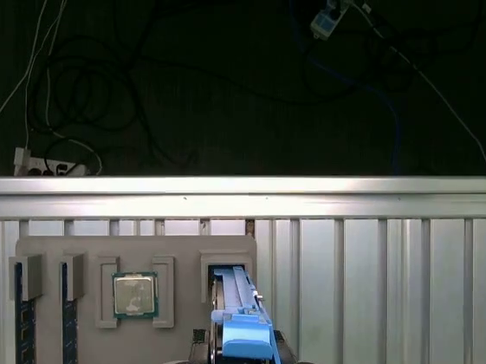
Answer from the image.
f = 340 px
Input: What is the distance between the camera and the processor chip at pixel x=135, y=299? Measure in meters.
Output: 0.283 m
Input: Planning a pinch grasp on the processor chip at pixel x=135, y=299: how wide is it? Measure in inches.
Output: 1.3 in
